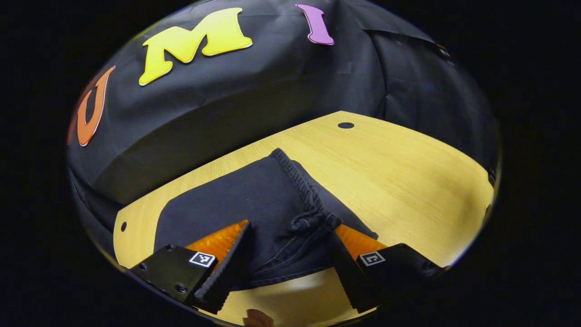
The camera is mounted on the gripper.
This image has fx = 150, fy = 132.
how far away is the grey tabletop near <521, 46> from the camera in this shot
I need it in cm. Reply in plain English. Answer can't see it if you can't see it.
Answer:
can't see it
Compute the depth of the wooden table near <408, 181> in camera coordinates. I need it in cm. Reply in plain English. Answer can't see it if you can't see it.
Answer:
Roughly 17.7 centimeters.
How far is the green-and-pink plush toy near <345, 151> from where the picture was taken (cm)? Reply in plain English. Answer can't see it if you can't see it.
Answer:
can't see it
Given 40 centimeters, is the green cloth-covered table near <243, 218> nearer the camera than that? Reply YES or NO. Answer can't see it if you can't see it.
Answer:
can't see it
